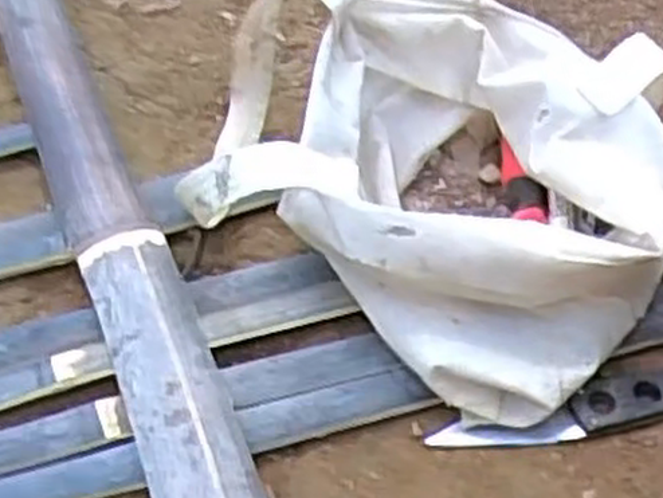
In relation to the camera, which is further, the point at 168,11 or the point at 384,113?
the point at 168,11

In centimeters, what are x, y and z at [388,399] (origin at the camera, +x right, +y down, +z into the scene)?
(3.1, 8.0, 55.6)

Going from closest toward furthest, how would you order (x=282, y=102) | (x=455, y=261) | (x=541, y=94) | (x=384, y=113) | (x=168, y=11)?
(x=455, y=261) < (x=541, y=94) < (x=384, y=113) < (x=282, y=102) < (x=168, y=11)

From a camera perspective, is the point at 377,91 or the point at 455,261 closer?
the point at 455,261

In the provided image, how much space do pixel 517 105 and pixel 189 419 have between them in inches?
10.03

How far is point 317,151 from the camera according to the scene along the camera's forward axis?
0.544 metres

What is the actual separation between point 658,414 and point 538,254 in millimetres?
113

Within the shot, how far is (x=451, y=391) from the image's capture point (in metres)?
0.534

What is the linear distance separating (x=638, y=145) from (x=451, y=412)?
0.183 meters

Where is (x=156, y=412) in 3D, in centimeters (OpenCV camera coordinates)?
(-8.8, 8.2, 53.2)

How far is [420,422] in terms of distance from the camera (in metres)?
0.550

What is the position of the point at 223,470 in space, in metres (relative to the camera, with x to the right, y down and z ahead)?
(-0.052, 0.107, 0.510)

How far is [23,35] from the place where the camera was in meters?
0.752

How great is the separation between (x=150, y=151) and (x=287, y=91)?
4.26 inches

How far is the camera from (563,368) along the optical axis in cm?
53.6

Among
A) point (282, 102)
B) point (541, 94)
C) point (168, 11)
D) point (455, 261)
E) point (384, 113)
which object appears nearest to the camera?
point (455, 261)

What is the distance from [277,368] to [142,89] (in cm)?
28.1

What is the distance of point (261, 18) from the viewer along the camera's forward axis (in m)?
0.636

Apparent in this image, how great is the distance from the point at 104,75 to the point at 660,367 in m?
0.446

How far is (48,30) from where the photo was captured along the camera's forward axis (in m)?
0.757

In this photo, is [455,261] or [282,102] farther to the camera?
[282,102]

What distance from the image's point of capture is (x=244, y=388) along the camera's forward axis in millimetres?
558

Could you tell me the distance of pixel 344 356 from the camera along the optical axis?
56.7 centimetres
